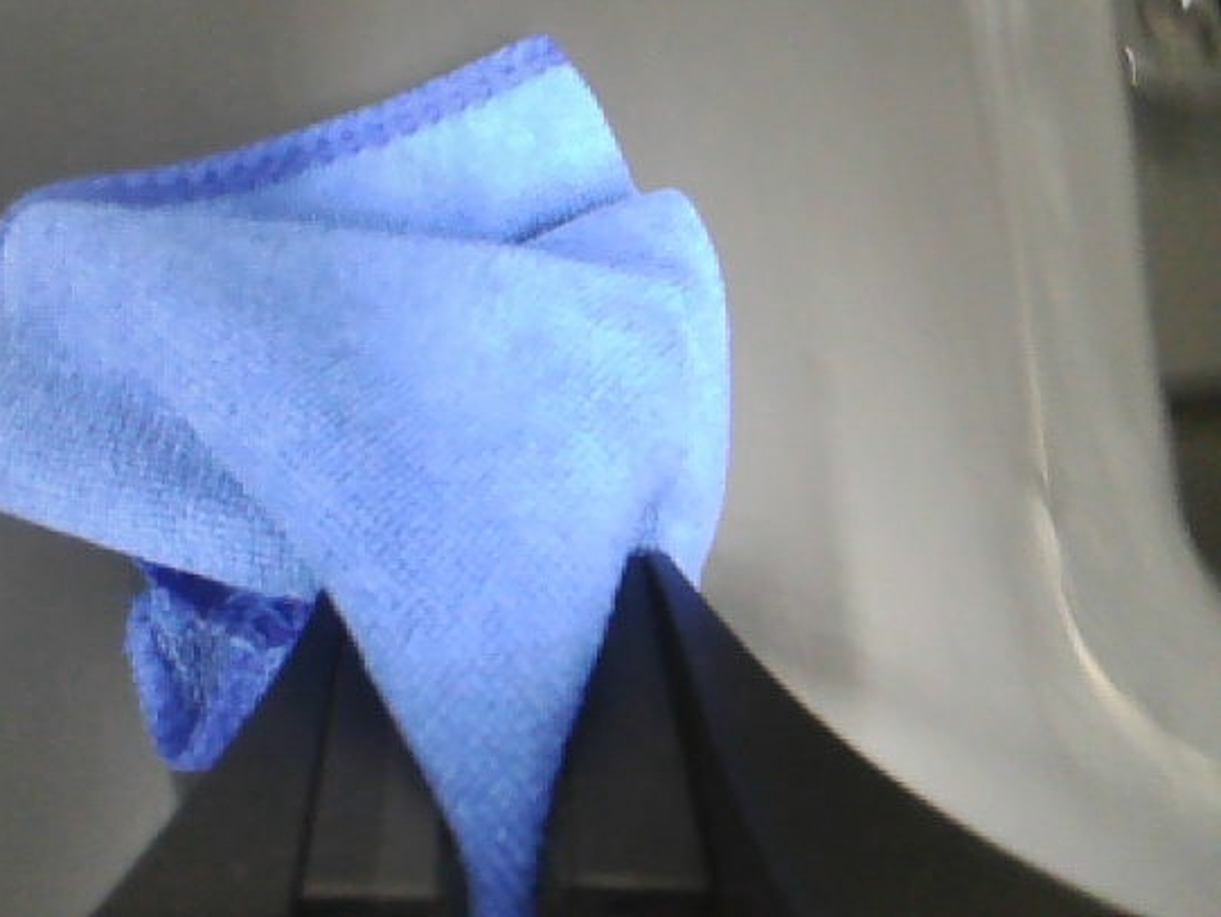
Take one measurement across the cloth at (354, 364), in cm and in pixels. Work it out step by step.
Real size: about 11.6 cm
Endpoints: (160, 749), (516, 46)
Size in the image = sqrt((516 - 160)^2 + (749 - 46)^2) = 788 px
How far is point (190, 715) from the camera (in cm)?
15.4
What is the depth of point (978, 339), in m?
0.19
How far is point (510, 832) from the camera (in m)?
0.08
